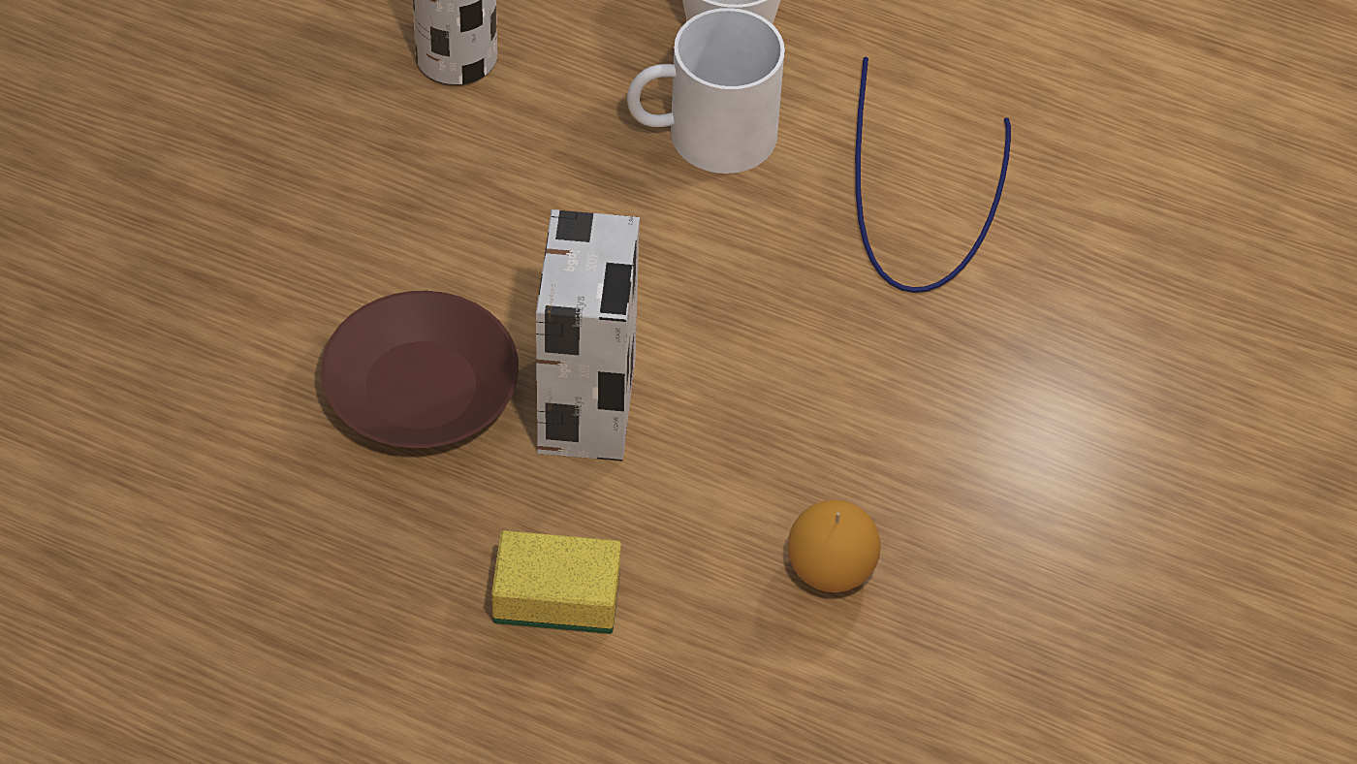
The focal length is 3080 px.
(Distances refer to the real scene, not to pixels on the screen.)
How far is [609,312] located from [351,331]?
0.854 ft

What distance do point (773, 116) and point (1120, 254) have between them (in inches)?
11.44

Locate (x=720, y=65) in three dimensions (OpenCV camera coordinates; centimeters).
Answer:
(3.4, -25.2, 245.0)

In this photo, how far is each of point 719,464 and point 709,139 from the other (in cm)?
28.6

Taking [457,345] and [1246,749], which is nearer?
[1246,749]

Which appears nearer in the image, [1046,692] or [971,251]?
[1046,692]

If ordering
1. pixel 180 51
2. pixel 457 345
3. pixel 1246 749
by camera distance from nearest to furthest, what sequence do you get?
pixel 1246 749 → pixel 457 345 → pixel 180 51

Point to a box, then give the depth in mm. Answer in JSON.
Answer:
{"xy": [586, 334], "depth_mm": 2142}

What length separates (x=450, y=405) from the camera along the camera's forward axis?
7.484 ft

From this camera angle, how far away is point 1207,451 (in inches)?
89.82

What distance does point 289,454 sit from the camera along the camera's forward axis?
7.400 feet

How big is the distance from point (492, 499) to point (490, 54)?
41.8 cm

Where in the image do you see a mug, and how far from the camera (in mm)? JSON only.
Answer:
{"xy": [712, 110], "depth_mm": 2373}

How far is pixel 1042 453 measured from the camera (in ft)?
7.467

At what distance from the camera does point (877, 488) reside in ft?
7.391

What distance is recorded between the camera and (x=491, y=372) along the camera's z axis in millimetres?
2292

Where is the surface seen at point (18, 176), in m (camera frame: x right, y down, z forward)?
(-0.515, -0.160, 2.407)

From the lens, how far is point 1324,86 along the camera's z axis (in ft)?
8.217

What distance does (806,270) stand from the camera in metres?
2.374
